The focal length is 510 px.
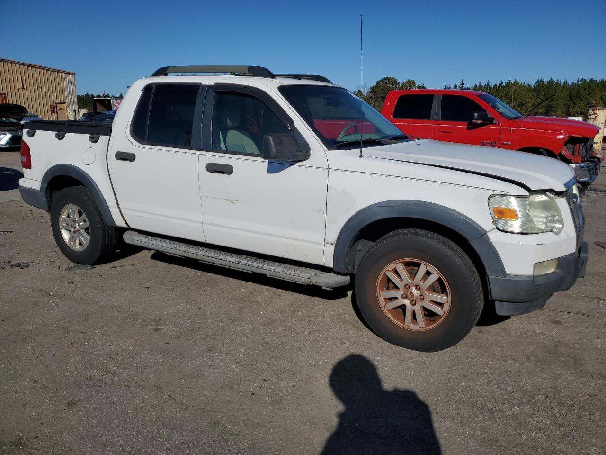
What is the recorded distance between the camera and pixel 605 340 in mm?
3846

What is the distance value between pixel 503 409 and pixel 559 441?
35cm

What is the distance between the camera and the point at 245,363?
3.53 metres

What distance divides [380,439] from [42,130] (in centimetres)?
469

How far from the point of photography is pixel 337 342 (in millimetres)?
3834

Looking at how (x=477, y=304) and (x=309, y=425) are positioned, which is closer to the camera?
(x=309, y=425)

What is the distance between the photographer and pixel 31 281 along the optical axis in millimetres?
5066

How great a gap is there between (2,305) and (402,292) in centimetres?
345

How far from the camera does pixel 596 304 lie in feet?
14.8

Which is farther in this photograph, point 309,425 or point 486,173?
point 486,173

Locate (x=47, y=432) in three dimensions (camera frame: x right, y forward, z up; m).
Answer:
(-1.39, 2.79, -1.12)

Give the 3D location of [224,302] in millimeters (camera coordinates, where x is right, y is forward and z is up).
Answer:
(-698, 4570, -668)

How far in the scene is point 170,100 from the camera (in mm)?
4707

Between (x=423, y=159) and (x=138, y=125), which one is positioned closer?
(x=423, y=159)

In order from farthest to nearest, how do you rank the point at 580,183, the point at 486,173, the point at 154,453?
1. the point at 580,183
2. the point at 486,173
3. the point at 154,453

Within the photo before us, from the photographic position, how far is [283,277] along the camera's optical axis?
159 inches

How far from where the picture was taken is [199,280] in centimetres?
512

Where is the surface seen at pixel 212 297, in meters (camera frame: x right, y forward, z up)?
(-0.83, 4.69, -0.64)

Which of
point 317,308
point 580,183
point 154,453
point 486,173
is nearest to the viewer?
point 154,453

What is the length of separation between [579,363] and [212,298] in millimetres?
2962

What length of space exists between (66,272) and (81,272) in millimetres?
166

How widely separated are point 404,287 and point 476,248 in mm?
587

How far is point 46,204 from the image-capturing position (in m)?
5.50
